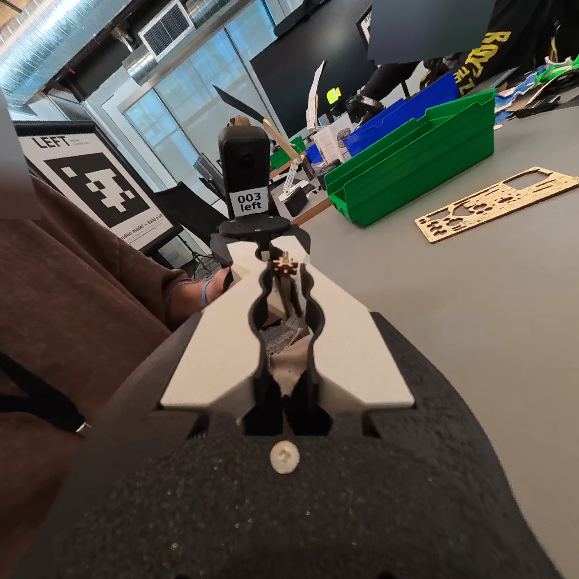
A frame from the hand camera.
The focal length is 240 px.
lens-to-punched wooden sheet near 498,203 distance - 334 mm.
further back: the green bin near 416,175 or the gear near 285,266 - The green bin.
pixel 288,84 distance from viewpoint - 3231 mm.
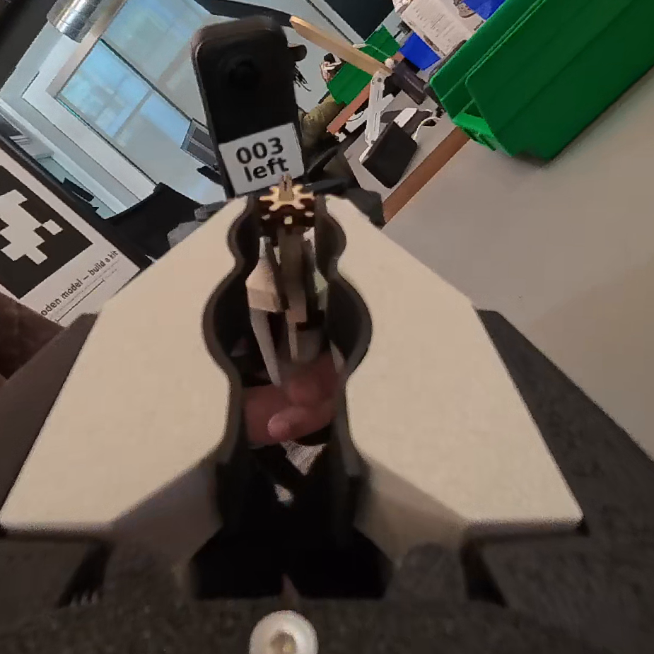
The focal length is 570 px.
lens-to-green bin near 644,11 distance - 426 mm.
further back: pixel 274,483 or pixel 299,267 - Pixel 274,483.
pixel 359,556 distance from viewpoint - 244 mm.
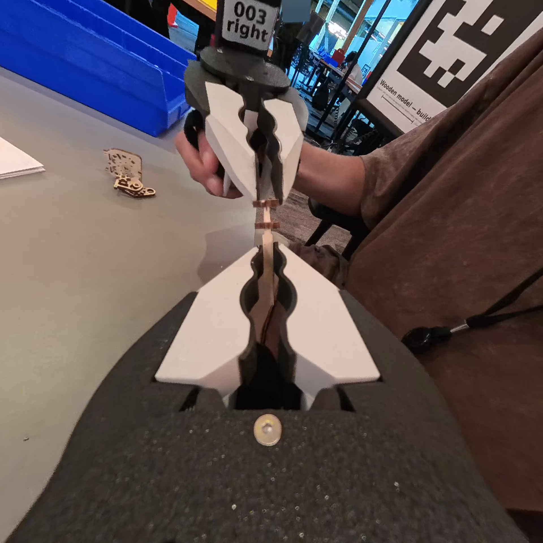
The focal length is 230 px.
lens-to-pixel 508,250 distance - 202 mm.
further back: the table near 73,279 or pixel 233,366 - The table near 73,279.
the thin wooden strip near 266,264 distance from viewpoint - 134 mm.
